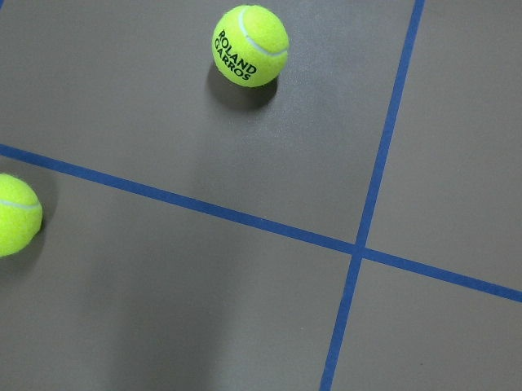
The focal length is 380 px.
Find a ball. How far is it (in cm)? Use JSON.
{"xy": [250, 44], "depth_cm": 30.9}
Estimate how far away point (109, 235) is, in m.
0.344
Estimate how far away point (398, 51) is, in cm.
38.4
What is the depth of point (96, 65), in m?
0.362
